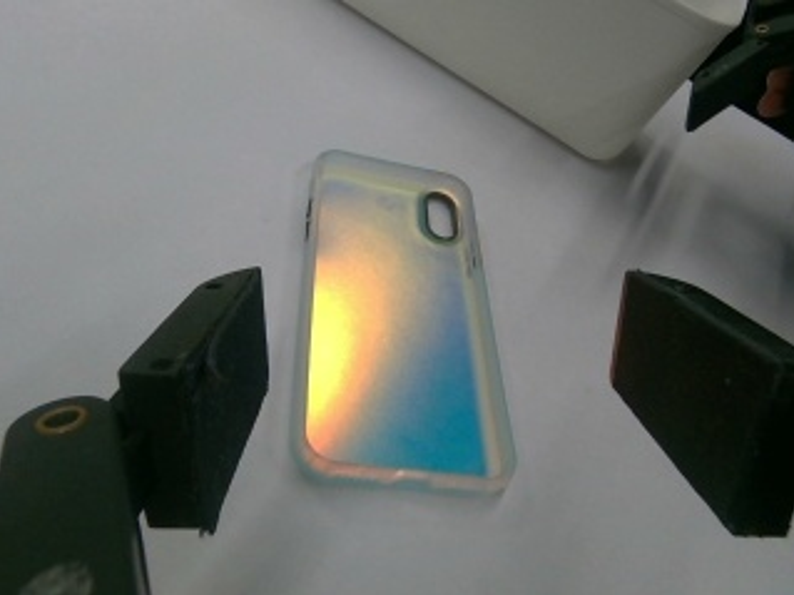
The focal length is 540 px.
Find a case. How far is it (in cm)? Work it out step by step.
Location: (399, 337)
Edges: (299, 313), (490, 328)
Apparent span = √((490 - 299)² + (328 - 313)²) = 192 px
Real span ≈ 7.8 cm
Distance = focal length · real span / apparent span = 540 · 7.8 / 192 = 21.9 cm
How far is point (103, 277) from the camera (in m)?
0.18
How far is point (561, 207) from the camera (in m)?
0.29
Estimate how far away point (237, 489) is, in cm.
15.6
